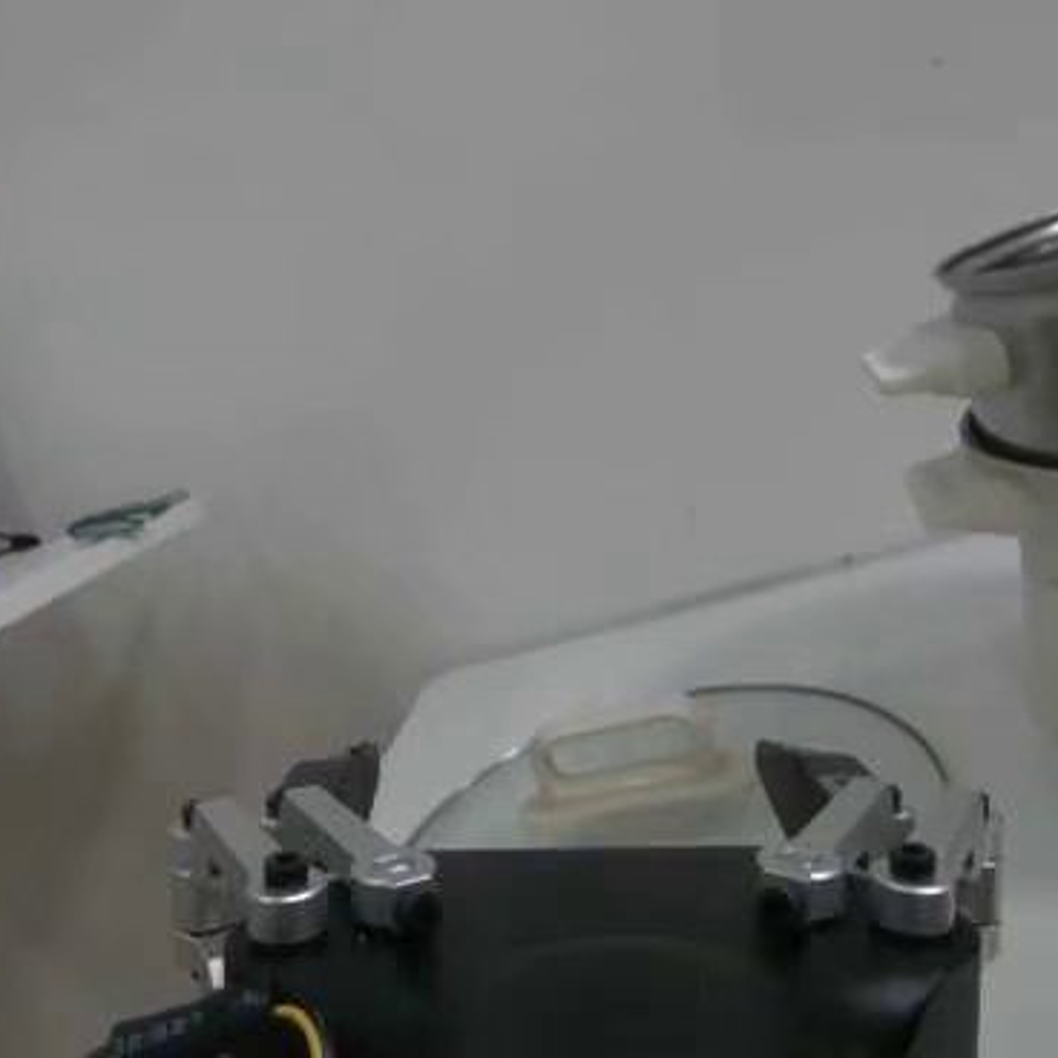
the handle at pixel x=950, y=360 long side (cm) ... 5.7
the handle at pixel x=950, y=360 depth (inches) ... 14.2
